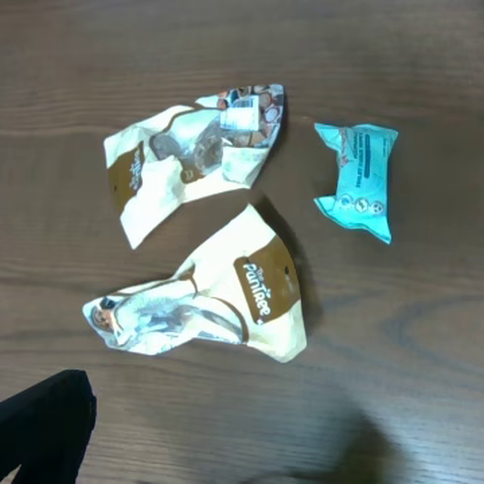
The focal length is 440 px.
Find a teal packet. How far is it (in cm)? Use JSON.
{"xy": [356, 207], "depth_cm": 40.5}
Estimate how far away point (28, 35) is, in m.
0.60
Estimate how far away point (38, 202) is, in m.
0.53
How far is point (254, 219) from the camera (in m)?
0.43
